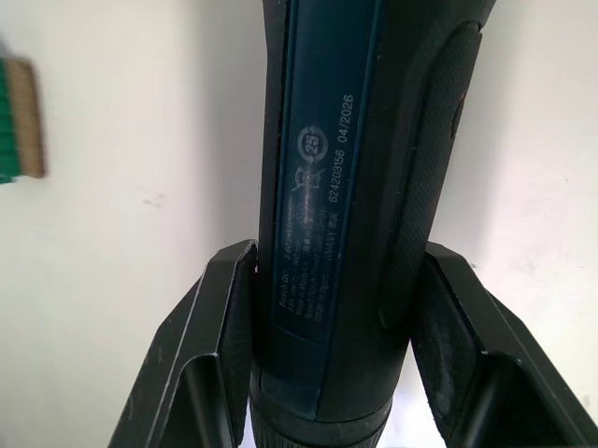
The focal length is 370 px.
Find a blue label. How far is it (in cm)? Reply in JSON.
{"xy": [324, 102], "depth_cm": 6.1}
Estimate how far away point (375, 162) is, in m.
0.062
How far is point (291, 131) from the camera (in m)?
0.065
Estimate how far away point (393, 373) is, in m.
0.083
